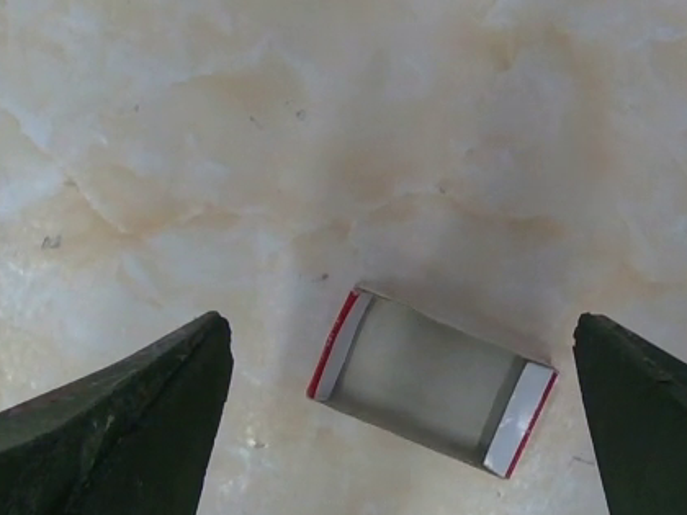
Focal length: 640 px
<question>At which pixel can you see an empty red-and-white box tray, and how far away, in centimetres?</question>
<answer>[431, 380], 20.4 centimeters</answer>
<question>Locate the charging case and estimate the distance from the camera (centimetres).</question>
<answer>I don't see the charging case anywhere in the frame.</answer>
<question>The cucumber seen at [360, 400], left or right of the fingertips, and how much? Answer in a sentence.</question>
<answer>I can't answer that: there isn't a cucumber in the photo.</answer>
